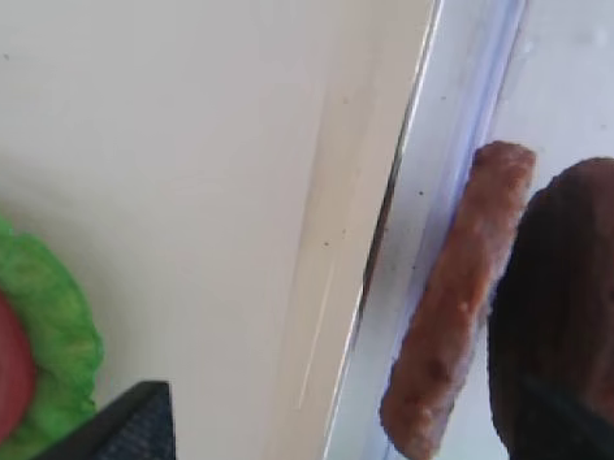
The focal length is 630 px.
lateral and vertical TCP move to the meat patty at pixel (429, 369) (centimeters; count right and up as positive) = [+1.9, +0.2]
the meat patty at pixel (429, 369) distance to camera (centimeters) = 13.8
